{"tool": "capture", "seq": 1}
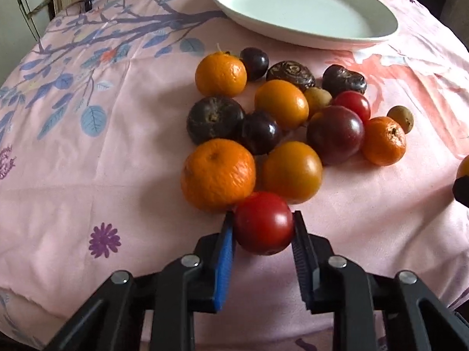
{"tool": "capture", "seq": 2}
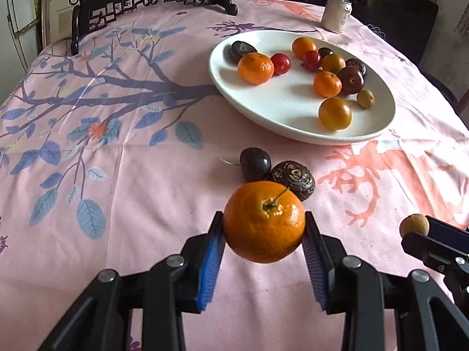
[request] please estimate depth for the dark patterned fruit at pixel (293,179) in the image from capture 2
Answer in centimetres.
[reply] ~19.3 cm
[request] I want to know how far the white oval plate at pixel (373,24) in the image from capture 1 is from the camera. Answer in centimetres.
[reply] ~27.0 cm
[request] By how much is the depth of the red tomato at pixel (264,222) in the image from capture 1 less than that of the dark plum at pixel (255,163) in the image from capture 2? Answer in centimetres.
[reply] 9.6 cm
